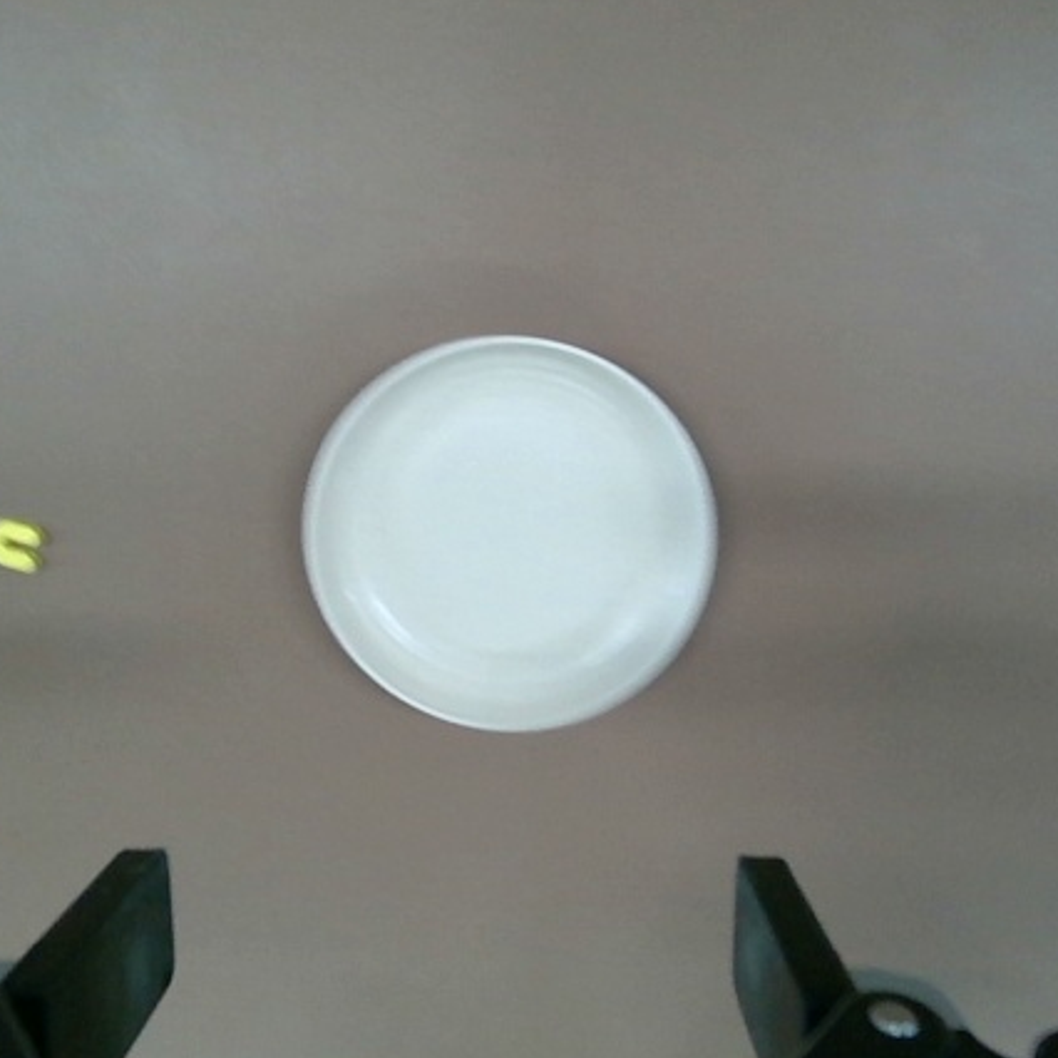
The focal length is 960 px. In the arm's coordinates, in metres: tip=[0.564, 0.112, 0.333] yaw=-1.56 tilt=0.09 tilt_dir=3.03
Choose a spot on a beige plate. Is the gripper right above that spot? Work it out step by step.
Beige plate: pixel (512, 532)
Spot straight below the gripper: (504, 510)
Gap right in the picture: about 0.004 m
Gap up in the picture: about -0.011 m
Picture right, in the arm's axes = (cos(yaw), sin(yaw)) = (cos(-1.56), sin(-1.56)) = (0.011, -1.000)
Picture up, in the arm's axes = (-sin(yaw), cos(yaw)) = (1.000, 0.011)
Move = gap right * picture right + gap up * picture up = 0.004 * (0.011, -1.000) + (-0.011) * (1.000, 0.011) = (-0.011, -0.004) m
New position = tip + move = (0.564, 0.112) + (-0.011, -0.004) = (0.553, 0.108) m
Distance to move = sqrt((-0.011)^2 + (-0.004)^2) = 0.012 m
Lined up (within 0.02 m)? 0.012 < 0.02, so yes
